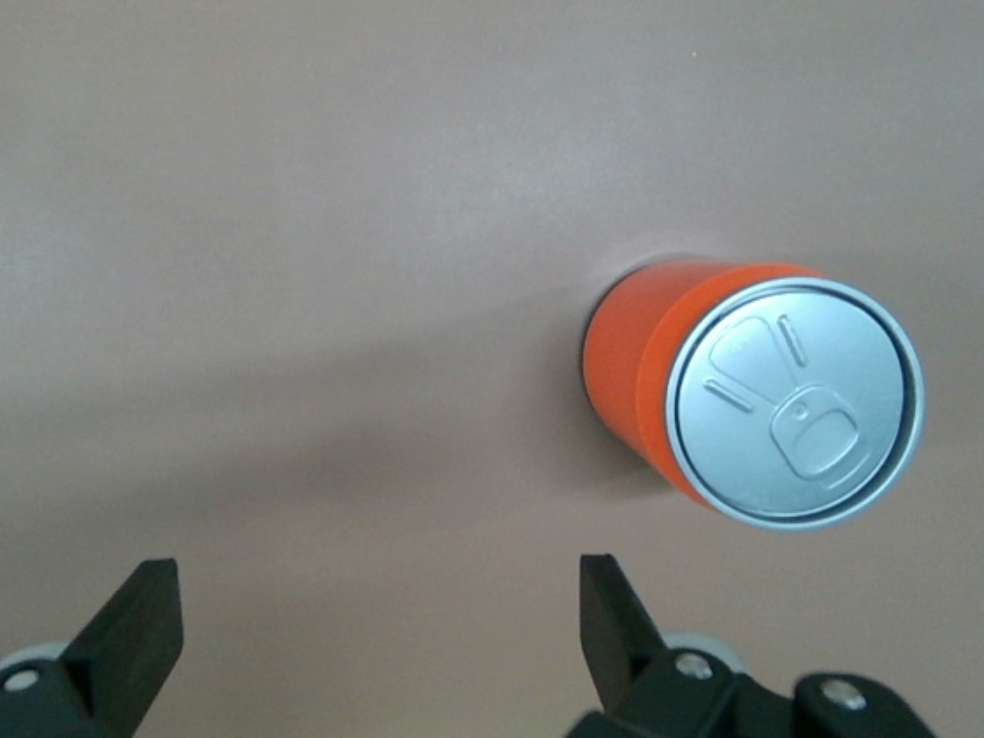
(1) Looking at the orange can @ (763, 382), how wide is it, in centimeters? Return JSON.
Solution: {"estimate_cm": 16}
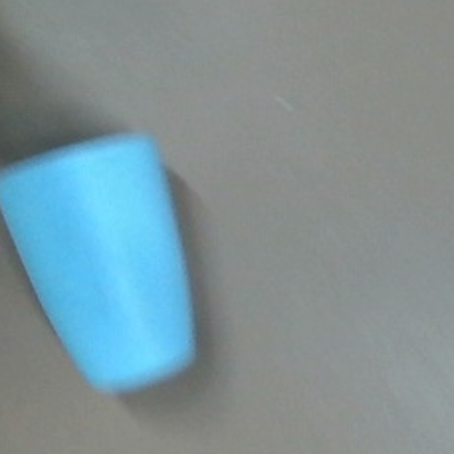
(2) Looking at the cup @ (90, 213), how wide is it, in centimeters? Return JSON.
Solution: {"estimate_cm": 7}
